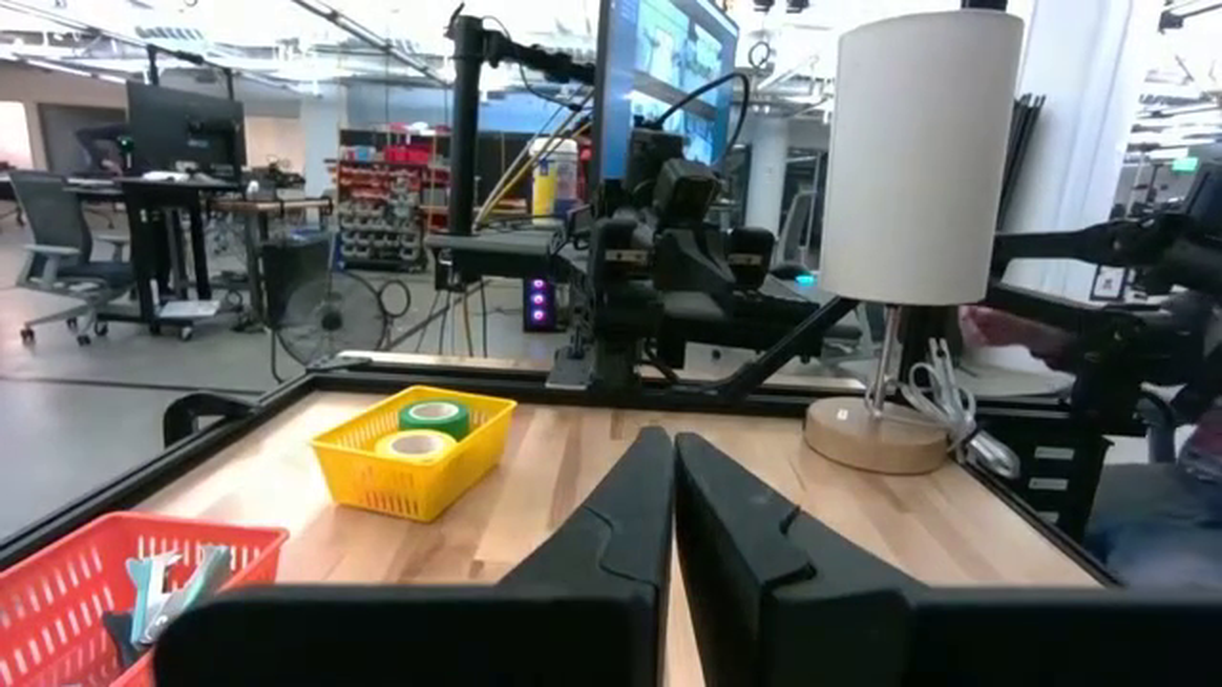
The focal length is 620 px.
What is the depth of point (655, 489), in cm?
8.1
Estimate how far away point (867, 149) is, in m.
0.54
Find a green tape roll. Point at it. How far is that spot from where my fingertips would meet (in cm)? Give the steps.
Where the fingertips would meet: at (673, 457), depth ≈ 11.0 cm
Green tape roll: at (443, 416), depth ≈ 55.5 cm
Forward = object depth − fingertip depth = 55.5 − 11.0 = 44.5 cm
Right of the fingertips ≈ -16.5 cm
Down from the fingertips ≈ 4.1 cm
Total distance = √(forward² + right² + down²) = √(44.5² + (-16.5)² + 4.1²) = 47.6 cm
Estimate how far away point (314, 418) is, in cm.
65.7
